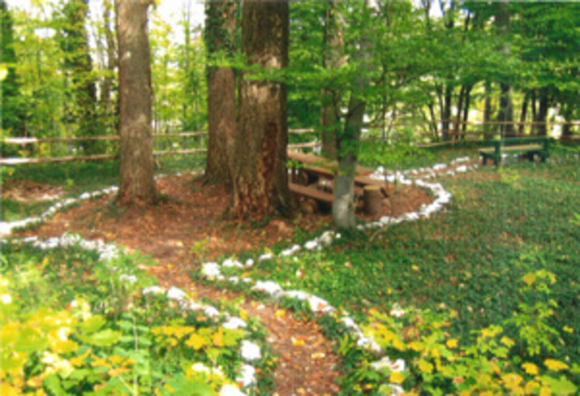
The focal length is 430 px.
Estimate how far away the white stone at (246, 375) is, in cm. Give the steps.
Opposite edges: (246, 364), (246, 387)
Actual size ≈ 16.4 cm
Size in pixels = 387 - 364 = 23 px
Depth = focal length * actual size / size in pixels = 430 * 16.4 / 23 = 306.6 cm
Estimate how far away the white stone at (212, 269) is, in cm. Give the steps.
Opposite edges: (201, 270), (220, 270)
Actual size ≈ 23.6 cm
Size in pixels = 220 - 201 = 19 px
Depth = focal length * actual size / size in pixels = 430 * 23.6 / 19 = 534.1 cm
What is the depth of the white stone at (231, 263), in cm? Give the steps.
Opposite edges: (221, 264), (243, 265)
Actual size ≈ 27.9 cm
Size in pixels = sqrt((243 - 221)^2 + (265 - 264)^2) = 22 px
Depth = focal length * actual size / size in pixels = 430 * 27.9 / 22 = 545.3 cm
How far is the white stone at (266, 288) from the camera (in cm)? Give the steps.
Opposite edges: (255, 282), (281, 291)
Actual size ≈ 30.1 cm
Size in pixels = sqrt((281 - 255)^2 + (291 - 282)^2) = 28 px
Depth = focal length * actual size / size in pixels = 430 * 30.1 / 28 = 462.2 cm
